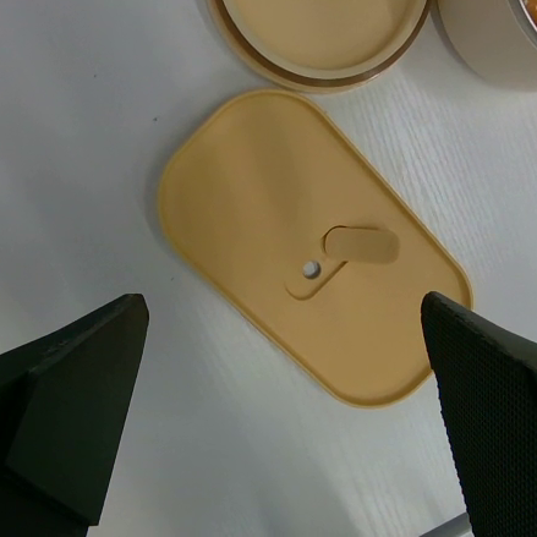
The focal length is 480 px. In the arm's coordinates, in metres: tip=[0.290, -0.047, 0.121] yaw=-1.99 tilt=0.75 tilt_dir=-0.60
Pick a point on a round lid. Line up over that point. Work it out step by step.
Round lid: at (321, 20)
Spot straight below the gripper: (250, 254)
Error right in the image ~ 0.036 m
Error up in the image ~ 0.117 m
Image right, in the arm's axes = (cos(yaw), sin(yaw)) = (cos(-1.99), sin(-1.99)) = (-0.407, -0.913)
Image up, in the arm's axes = (-sin(yaw), cos(yaw)) = (0.913, -0.407)
Move = error right * image right + error up * image up = 0.036 * (-0.407, -0.913) + 0.117 * (0.913, -0.407) = (0.092, -0.080) m
Target = tip + move = (0.290, -0.047) + (0.092, -0.080) = (0.382, -0.127) m
Distance to move = sqrt(0.092**2 + (-0.080)**2) = 0.122 m
Already lined up (within 0.02 m)? 0.122 >= 0.02, so no
